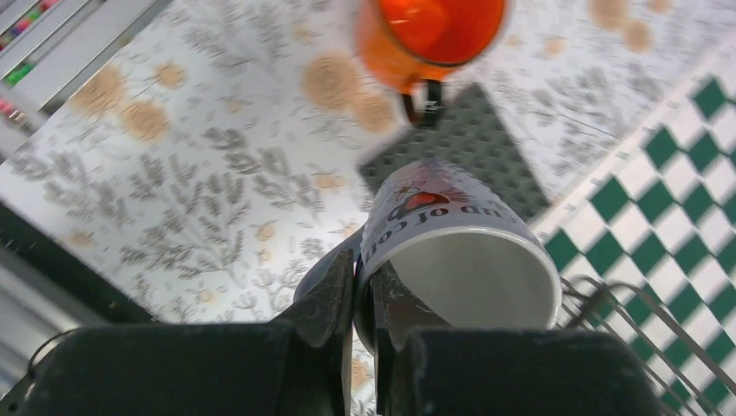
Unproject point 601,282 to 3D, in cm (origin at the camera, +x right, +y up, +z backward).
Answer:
(22.5, -6.9, -36.0)

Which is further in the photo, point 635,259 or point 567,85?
point 635,259

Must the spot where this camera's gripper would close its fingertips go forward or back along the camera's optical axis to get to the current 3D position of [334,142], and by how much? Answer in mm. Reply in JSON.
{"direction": "forward", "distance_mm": 150}

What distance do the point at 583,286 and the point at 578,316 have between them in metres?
0.032

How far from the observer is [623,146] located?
35.2 centimetres

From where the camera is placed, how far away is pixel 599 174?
349 millimetres

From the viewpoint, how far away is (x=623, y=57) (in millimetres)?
344

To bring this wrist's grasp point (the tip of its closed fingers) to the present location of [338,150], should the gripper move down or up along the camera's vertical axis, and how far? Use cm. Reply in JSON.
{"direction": "up", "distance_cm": 6.8}

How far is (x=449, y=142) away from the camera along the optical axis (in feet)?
1.003

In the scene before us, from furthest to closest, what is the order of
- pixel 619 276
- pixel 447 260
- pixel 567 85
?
1. pixel 619 276
2. pixel 567 85
3. pixel 447 260

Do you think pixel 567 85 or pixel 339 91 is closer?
pixel 339 91

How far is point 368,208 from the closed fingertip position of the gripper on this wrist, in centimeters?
16.0

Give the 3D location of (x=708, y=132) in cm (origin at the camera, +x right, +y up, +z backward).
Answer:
(34.0, 8.0, -37.0)

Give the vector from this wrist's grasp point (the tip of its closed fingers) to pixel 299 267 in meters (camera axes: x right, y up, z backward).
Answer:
(-0.055, -0.026, -0.153)

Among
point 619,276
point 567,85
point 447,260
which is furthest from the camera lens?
point 619,276

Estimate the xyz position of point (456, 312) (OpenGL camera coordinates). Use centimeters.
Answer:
(3.5, -4.1, -15.1)

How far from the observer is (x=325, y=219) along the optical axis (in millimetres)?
303

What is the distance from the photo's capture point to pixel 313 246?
303 millimetres

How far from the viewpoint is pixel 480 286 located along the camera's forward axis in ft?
0.483

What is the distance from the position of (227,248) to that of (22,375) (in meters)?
0.167

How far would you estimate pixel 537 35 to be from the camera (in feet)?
1.067

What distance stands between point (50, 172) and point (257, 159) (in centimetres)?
14.3

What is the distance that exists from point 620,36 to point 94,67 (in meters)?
0.441

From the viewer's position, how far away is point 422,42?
0.989ft

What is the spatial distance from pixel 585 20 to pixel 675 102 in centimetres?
12.6

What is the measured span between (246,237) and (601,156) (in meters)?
0.329
